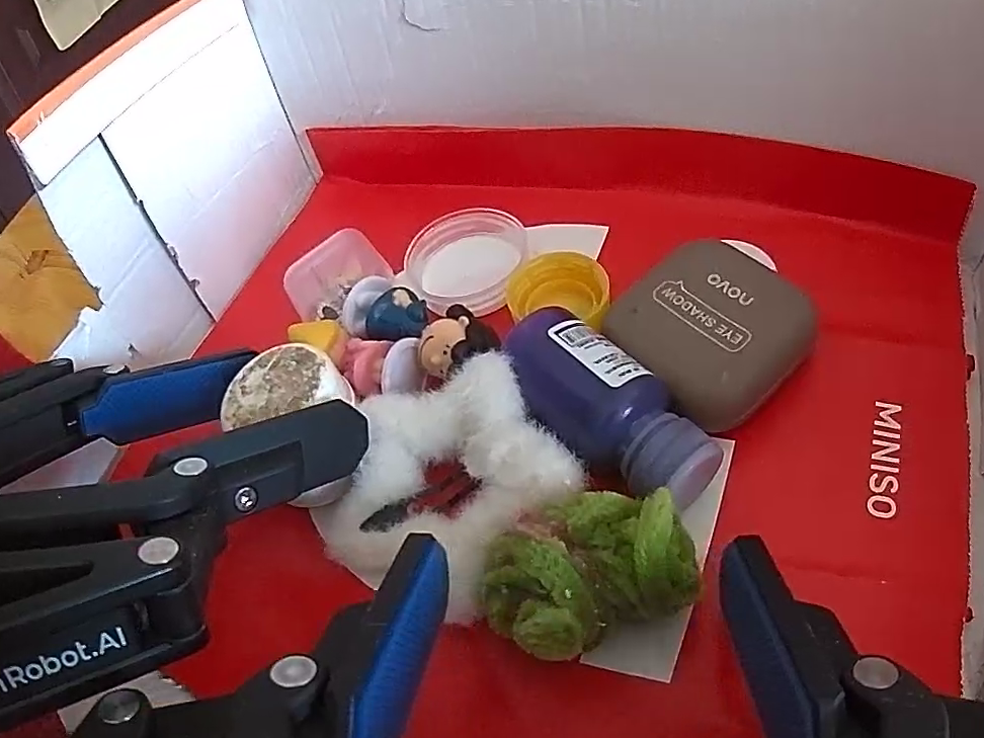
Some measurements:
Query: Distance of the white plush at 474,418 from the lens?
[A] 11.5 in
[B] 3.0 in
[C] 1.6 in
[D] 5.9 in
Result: D
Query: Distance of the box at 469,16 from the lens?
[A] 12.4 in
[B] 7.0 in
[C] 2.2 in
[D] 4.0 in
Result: B
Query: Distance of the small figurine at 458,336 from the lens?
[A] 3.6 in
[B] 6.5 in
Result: B
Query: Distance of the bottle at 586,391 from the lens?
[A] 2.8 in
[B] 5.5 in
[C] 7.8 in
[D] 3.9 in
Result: B
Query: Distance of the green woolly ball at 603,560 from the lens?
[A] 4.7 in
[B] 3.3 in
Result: A
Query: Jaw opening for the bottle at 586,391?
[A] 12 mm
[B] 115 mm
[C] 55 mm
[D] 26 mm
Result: D
